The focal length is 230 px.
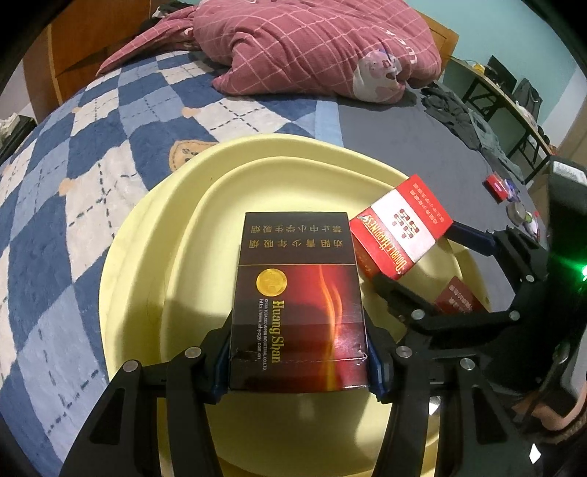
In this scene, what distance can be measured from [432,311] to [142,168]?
0.252 metres

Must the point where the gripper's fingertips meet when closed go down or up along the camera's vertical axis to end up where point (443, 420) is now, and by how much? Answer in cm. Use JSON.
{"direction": "down", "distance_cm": 1.9}

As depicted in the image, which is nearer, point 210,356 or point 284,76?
point 210,356

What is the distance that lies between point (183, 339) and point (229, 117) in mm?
242

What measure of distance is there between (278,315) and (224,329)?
0.080 feet

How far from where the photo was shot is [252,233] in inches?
4.15

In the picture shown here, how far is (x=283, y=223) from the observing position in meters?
0.108

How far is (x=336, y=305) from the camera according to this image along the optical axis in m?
0.091

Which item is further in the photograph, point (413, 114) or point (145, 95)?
point (413, 114)

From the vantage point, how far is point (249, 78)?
0.765ft

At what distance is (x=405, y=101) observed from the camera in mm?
405

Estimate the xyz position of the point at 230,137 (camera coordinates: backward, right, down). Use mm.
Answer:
(-210, -68, -121)

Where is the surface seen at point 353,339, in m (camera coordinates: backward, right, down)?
(-0.085, 0.023, 0.034)

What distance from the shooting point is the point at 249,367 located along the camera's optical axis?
0.260 feet

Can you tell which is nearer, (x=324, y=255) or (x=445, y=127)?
(x=324, y=255)

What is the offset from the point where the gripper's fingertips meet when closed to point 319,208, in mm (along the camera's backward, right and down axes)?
(-41, 19, -69)

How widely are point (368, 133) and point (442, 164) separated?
5.35 inches

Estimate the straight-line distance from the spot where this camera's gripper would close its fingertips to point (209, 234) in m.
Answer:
0.071

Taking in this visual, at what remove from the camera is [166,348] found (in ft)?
0.318

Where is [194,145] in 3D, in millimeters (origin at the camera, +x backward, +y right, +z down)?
(-196, -102, -109)

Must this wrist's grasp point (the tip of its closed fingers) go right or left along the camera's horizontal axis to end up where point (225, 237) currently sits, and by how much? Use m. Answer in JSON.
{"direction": "left", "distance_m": 0.045}

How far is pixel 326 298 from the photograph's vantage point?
0.092m

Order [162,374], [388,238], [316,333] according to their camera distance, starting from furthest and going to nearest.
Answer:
[388,238] > [316,333] > [162,374]

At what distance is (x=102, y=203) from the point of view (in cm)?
14.6

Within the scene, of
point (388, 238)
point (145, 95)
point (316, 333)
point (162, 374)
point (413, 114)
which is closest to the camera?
point (162, 374)

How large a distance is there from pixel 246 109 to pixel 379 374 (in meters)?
0.298

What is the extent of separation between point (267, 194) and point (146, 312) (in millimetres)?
115
